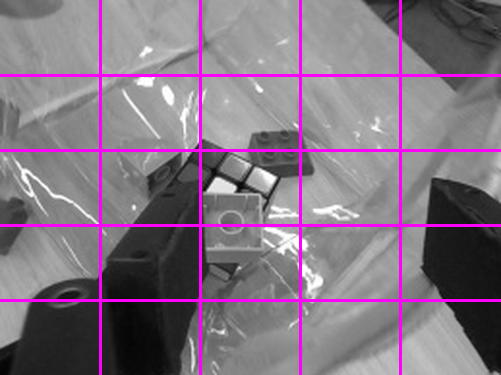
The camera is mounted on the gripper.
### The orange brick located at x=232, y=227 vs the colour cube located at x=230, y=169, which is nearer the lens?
the orange brick

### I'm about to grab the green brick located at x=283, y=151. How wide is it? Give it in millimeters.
46 millimeters

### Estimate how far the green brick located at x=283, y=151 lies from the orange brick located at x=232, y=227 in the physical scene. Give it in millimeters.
112 millimeters

